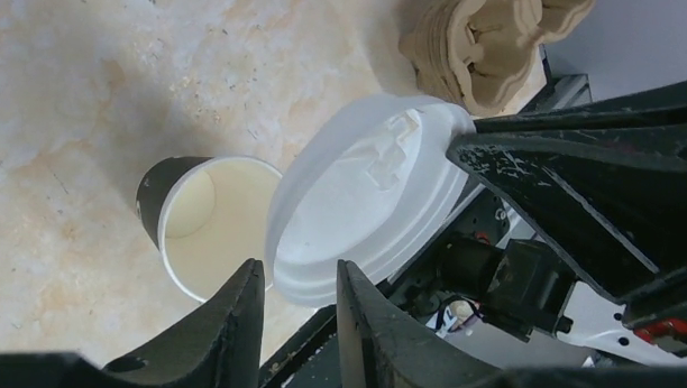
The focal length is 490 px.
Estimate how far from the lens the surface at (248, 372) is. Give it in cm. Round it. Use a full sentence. From where the picture was taken, the surface at (248, 372) is about 10 centimetres away.
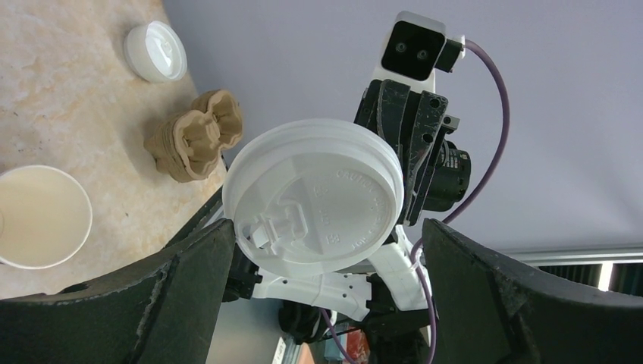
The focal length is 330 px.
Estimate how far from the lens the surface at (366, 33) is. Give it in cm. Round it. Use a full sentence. From where the picture was taken, the surface at (366, 33) is about 64 centimetres away.
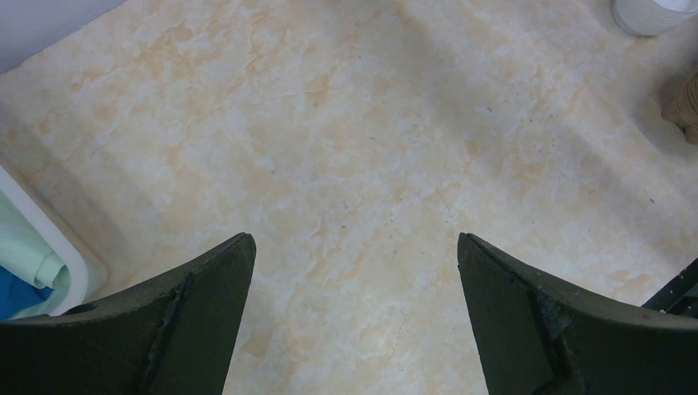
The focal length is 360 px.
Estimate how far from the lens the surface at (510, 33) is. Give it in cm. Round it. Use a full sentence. From where the picture was taken, the surface at (510, 33) is about 48 centimetres away.
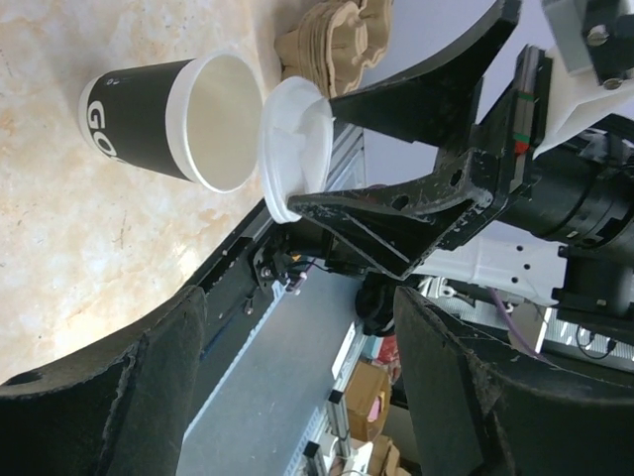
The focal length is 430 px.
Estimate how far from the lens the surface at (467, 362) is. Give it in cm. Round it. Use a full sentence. From where the picture was taken, the surface at (467, 362) is about 8 centimetres away.
